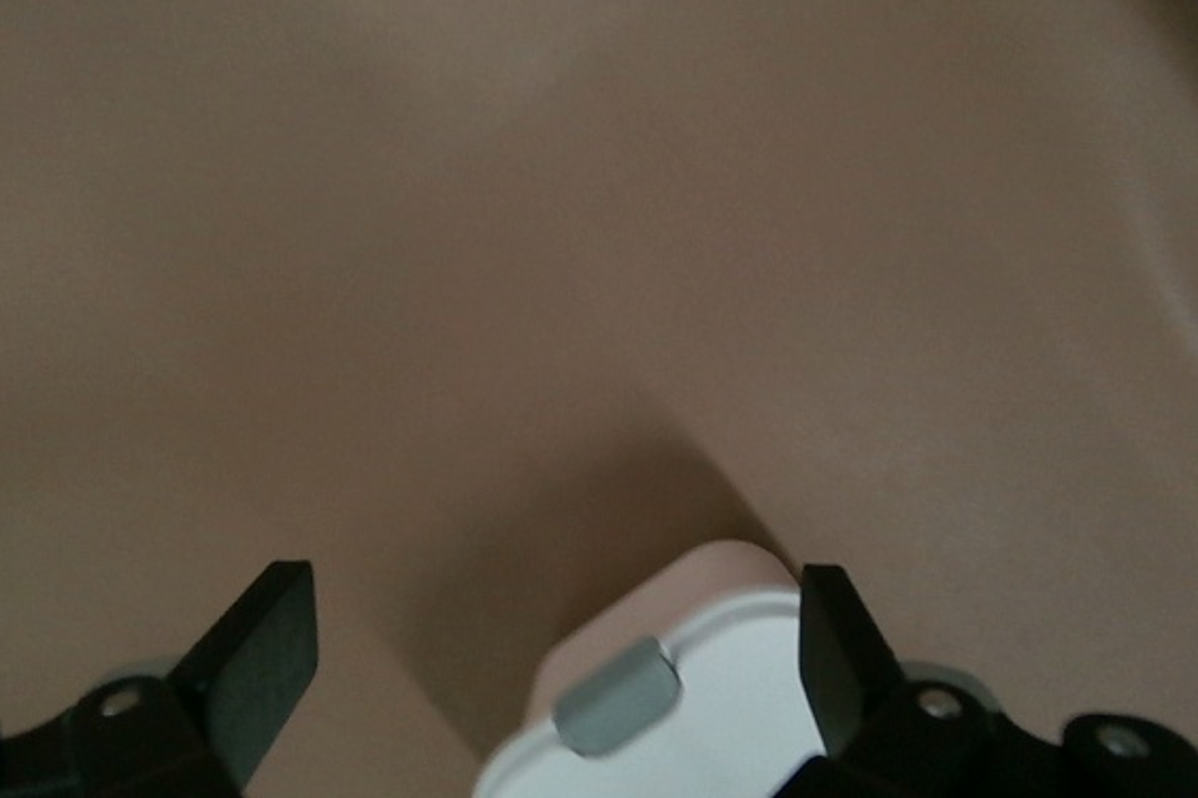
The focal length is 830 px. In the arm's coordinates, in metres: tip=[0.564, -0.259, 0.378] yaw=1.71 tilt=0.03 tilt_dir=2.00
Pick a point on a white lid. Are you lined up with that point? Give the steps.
White lid: at (737, 733)
Spot straight below the gripper: (578, 344)
Gap right in the picture ~ 0.077 m
Gap up in the picture ~ -0.178 m
Picture right, in the arm's axes = (cos(yaw), sin(yaw)) = (cos(1.71), sin(1.71)) = (-0.139, 0.990)
Picture up, in the arm's axes = (-sin(yaw), cos(yaw)) = (-0.990, -0.139)
Move = gap right * picture right + gap up * picture up = 0.077 * (-0.139, 0.990) + (-0.178) * (-0.990, -0.139) = (0.166, 0.101) m
Goal = tip + move = (0.564, -0.259) + (0.166, 0.101) = (0.730, -0.158) m
Distance to move = sqrt(0.166**2 + 0.101**2) = 0.194 m
Lined up (within 0.02 m)? 0.194 >= 0.02, so no
